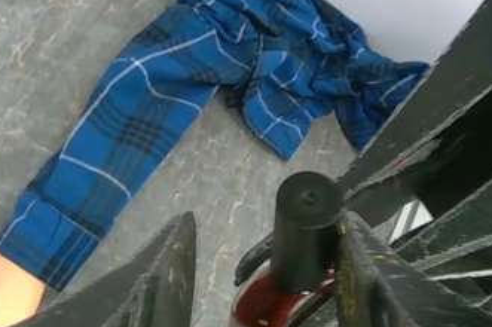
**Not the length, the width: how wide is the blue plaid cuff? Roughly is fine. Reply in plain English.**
The blue plaid cuff is roughly 66 mm across.

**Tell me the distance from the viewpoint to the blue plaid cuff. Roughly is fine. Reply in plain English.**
The camera's distance to the blue plaid cuff comes out to 474 mm.

